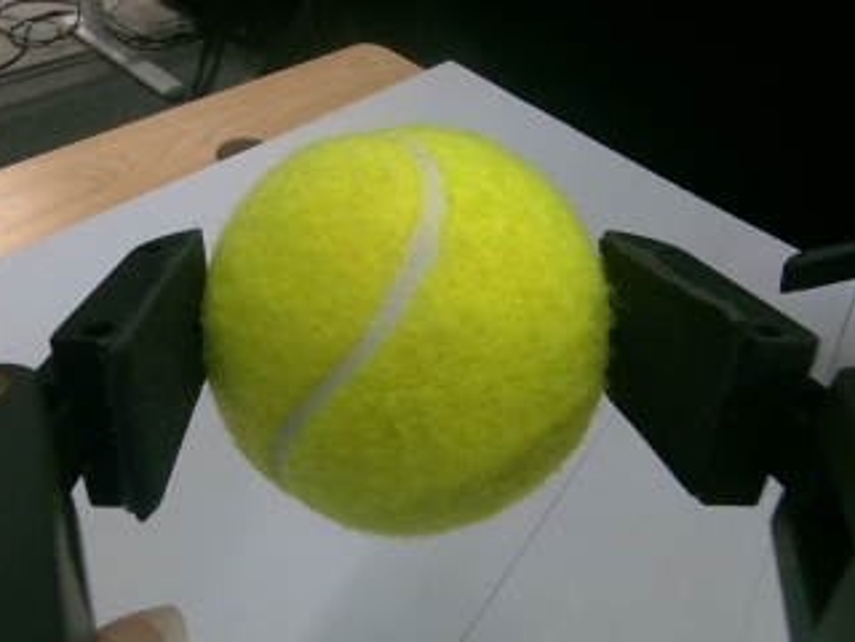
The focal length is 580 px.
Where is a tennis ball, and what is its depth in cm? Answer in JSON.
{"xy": [404, 327], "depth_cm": 6.8}
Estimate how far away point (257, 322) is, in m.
0.075
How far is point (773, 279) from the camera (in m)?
0.434
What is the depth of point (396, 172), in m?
0.073
